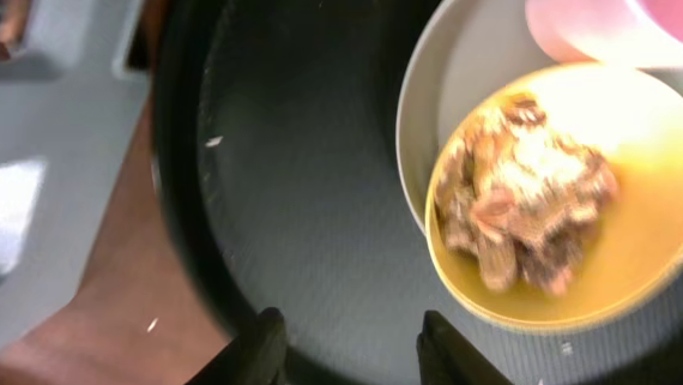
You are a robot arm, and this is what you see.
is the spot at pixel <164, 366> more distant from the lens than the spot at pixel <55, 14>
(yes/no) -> yes
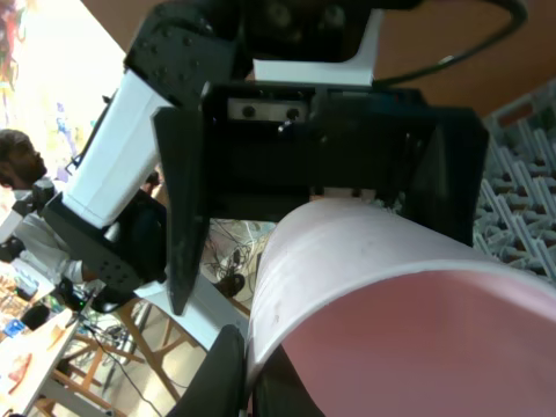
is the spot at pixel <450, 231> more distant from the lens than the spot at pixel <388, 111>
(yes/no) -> no
